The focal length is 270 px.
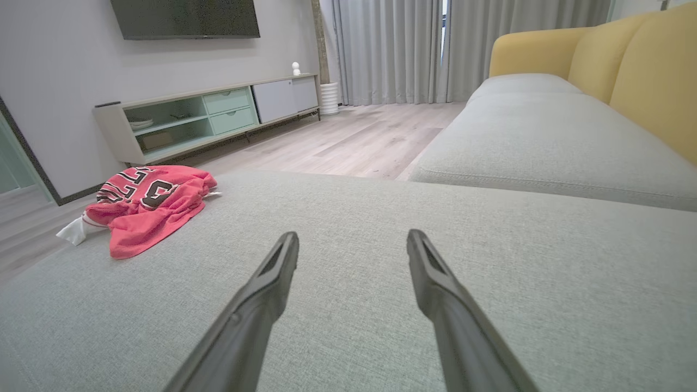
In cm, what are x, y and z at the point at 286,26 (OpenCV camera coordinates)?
(-68.8, -209.7, 290.6)

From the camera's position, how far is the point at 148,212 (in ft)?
1.27

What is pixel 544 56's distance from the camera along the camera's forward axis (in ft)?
6.81

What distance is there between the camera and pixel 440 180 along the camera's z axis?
0.59 m

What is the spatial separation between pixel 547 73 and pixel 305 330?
2.80 m

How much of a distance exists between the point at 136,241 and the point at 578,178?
72.8cm

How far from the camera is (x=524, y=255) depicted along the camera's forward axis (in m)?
0.25

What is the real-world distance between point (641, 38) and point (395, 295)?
146.2 centimetres

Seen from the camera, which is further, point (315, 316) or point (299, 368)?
point (315, 316)

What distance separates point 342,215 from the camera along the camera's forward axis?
13.99 inches

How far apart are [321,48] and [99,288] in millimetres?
3501

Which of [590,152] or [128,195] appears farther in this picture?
[590,152]

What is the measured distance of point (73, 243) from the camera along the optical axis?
15.84 inches

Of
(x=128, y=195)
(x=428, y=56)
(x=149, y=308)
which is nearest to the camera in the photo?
(x=149, y=308)

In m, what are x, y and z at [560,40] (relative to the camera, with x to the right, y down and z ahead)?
(1.628, -1.369, 1.980)

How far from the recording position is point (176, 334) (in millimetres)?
233

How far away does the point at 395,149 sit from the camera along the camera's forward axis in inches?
74.71

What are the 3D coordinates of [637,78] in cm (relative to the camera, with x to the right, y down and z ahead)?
(103.9, -50.0, 90.1)

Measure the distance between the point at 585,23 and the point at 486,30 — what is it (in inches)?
35.74

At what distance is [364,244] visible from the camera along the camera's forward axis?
11.60 inches

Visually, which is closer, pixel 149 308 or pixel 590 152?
pixel 149 308

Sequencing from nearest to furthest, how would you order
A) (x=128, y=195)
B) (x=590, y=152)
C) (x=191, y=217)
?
(x=191, y=217)
(x=128, y=195)
(x=590, y=152)

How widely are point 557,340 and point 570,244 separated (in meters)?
0.13
